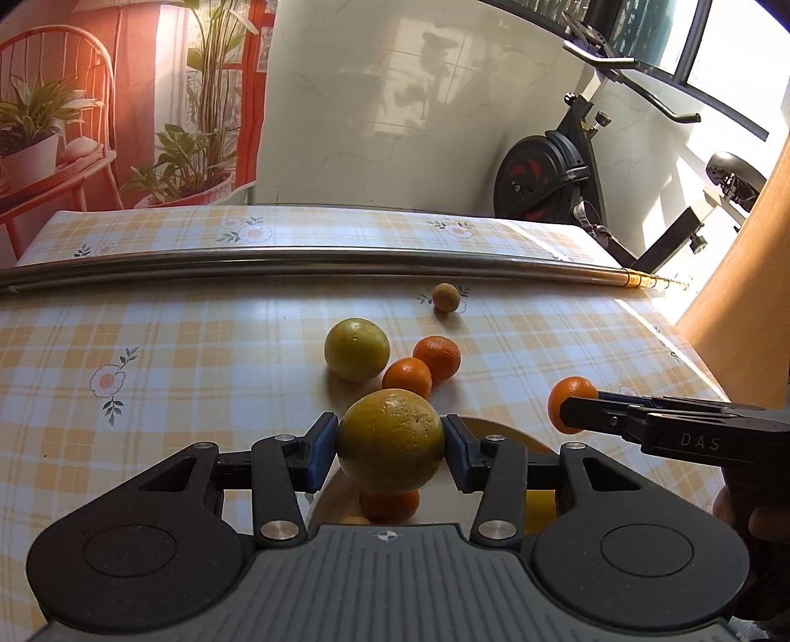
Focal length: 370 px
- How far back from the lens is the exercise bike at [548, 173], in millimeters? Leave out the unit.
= 1118
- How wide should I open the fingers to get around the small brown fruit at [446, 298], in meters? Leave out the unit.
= 0.030
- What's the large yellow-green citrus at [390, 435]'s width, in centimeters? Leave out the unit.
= 3.8
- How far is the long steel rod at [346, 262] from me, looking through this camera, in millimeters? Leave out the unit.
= 345
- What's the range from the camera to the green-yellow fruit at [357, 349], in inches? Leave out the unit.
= 9.9
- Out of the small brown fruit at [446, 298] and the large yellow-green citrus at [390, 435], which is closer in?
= large yellow-green citrus
